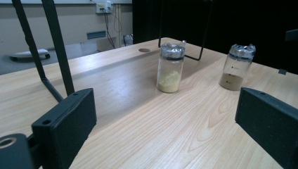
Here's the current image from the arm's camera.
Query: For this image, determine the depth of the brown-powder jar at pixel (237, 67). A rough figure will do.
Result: 424mm.
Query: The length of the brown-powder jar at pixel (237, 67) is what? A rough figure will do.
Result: 129mm.
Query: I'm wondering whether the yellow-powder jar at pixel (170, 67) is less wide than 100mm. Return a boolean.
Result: True
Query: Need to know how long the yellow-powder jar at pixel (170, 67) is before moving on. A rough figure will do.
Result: 129mm.
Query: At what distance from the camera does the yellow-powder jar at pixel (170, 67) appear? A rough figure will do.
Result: 384mm.
